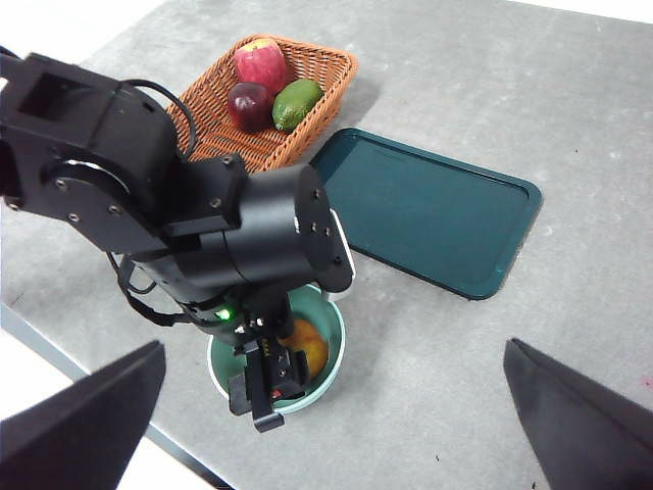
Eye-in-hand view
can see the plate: Yes.
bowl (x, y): [329, 338]
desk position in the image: [612, 154]
